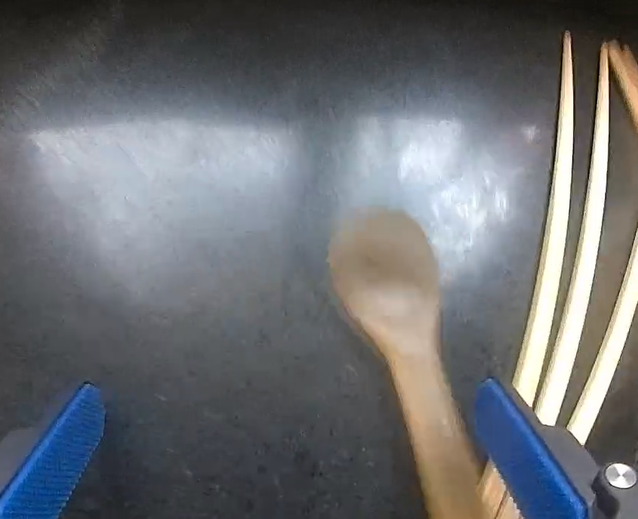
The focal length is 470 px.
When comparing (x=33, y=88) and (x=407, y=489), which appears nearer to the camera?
(x=407, y=489)

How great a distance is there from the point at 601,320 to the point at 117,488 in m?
0.158

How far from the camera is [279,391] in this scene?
121mm

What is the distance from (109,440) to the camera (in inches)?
4.34

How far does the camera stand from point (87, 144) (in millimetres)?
148

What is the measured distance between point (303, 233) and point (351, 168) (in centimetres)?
2.9

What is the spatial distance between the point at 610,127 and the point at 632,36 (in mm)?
108

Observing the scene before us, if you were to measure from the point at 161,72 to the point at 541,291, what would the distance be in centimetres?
15.9

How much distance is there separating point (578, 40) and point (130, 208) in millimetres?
233

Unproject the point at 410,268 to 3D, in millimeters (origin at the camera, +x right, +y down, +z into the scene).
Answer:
(27, 3, 139)

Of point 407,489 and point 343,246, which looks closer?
point 407,489

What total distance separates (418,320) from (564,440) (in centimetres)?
5.7

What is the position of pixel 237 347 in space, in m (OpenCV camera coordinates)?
(-0.022, 0.024, 0.124)

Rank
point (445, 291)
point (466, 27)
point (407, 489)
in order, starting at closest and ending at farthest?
point (407, 489)
point (445, 291)
point (466, 27)

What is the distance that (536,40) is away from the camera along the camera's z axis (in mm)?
195

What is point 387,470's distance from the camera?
0.114 meters

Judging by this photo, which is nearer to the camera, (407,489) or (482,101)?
(407,489)

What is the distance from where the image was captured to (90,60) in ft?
0.542

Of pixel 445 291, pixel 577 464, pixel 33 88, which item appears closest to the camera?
pixel 577 464

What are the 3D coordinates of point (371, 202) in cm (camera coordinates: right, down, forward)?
(1.7, -1.8, 14.7)

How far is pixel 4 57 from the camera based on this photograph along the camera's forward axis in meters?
0.165

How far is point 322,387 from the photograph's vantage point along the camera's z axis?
0.122m

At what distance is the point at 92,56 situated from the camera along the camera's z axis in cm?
16.6
